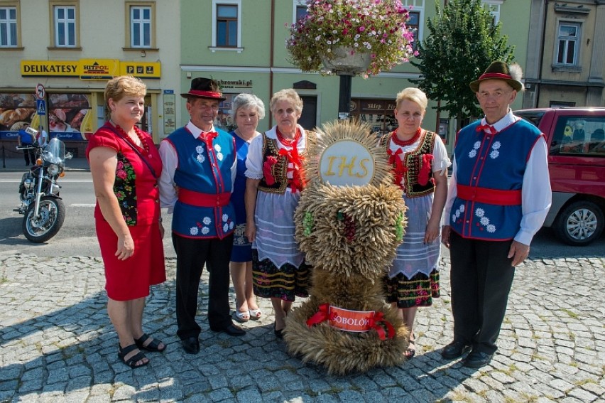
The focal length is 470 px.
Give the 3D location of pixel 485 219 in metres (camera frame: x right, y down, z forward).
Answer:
(1.19, 0.12, 3.02)

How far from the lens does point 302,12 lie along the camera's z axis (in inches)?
713

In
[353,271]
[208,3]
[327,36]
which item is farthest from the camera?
[208,3]

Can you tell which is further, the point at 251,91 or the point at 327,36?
the point at 251,91

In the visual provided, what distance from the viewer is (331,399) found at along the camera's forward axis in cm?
275

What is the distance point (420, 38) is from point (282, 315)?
17122mm

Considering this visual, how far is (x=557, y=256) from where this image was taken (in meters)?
5.97

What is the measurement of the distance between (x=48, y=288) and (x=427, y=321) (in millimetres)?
3565

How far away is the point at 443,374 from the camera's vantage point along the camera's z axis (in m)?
3.10

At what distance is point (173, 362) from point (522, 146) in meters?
2.69

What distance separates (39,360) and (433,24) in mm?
17677

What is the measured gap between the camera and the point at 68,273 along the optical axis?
4.94 m

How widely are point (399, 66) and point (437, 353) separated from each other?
53.9 ft

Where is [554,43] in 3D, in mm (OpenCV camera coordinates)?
(10376, -6527, 19188)

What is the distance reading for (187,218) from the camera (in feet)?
10.5

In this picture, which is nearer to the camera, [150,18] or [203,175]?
[203,175]

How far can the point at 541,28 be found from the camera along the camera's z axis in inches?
747

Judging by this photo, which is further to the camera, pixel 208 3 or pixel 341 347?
pixel 208 3

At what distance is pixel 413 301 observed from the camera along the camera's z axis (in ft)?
10.6

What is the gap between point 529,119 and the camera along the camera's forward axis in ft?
21.8

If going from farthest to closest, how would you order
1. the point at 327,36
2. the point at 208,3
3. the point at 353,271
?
the point at 208,3 > the point at 327,36 > the point at 353,271

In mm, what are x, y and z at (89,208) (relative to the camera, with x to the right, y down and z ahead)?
(-3926, 131, 8594)

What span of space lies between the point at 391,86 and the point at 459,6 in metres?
3.79
